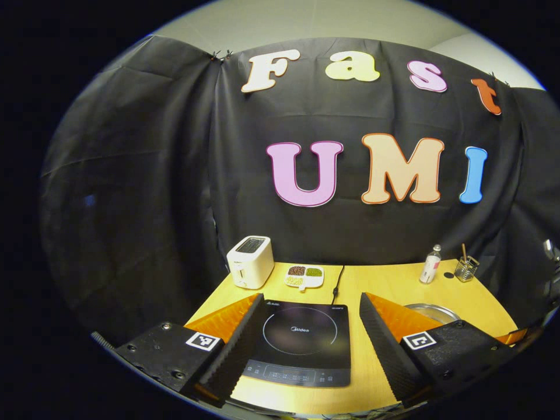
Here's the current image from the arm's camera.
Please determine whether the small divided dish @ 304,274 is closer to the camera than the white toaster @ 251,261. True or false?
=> false
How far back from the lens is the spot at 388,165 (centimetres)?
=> 55.9 centimetres
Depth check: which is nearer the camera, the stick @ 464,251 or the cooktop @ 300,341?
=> the cooktop
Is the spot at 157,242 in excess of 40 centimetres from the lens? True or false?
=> true
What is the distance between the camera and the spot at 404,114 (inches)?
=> 19.1 inches
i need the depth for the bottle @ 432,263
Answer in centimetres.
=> 47.2 centimetres
